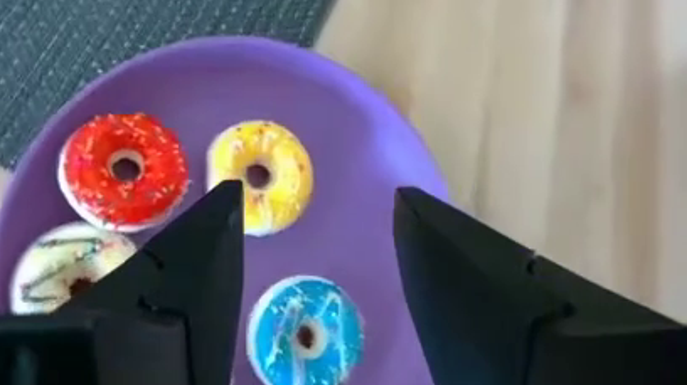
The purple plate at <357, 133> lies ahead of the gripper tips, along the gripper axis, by fifteen centimetres.
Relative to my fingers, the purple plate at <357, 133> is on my right.
